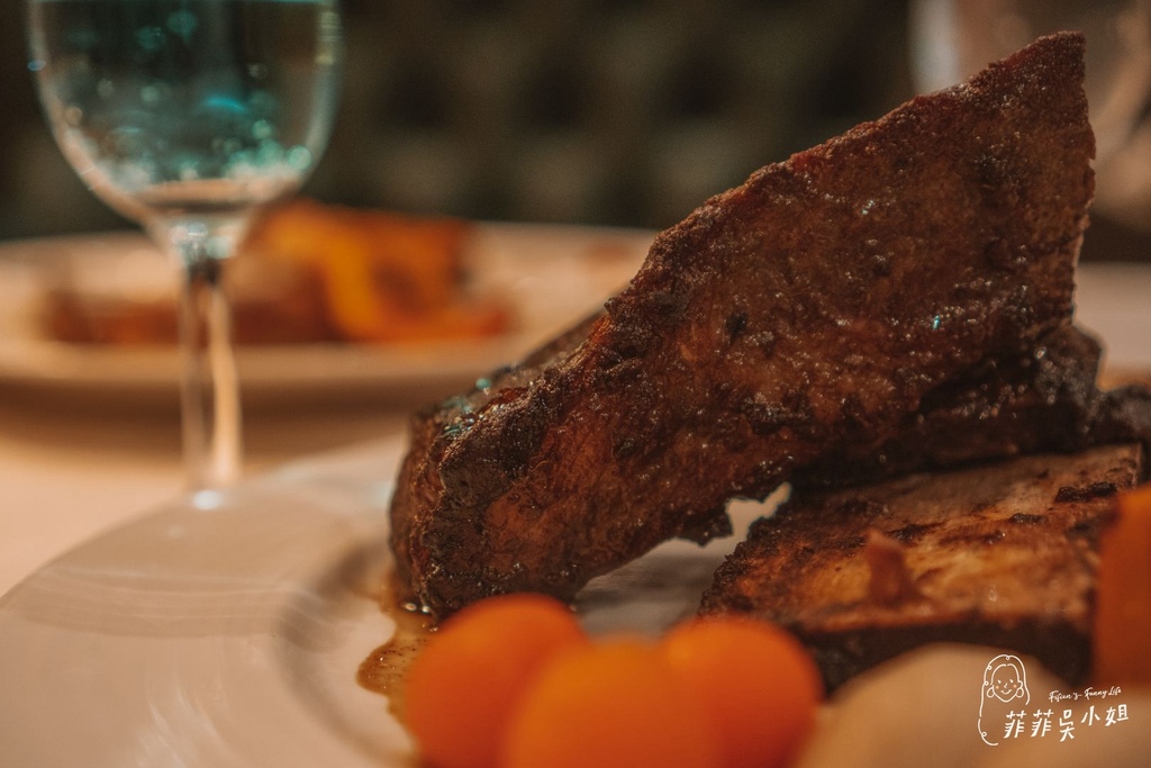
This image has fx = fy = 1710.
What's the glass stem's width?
12 mm
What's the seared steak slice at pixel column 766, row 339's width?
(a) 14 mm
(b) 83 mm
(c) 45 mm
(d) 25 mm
c
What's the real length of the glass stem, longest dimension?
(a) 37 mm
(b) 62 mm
b
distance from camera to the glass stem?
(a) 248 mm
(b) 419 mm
b
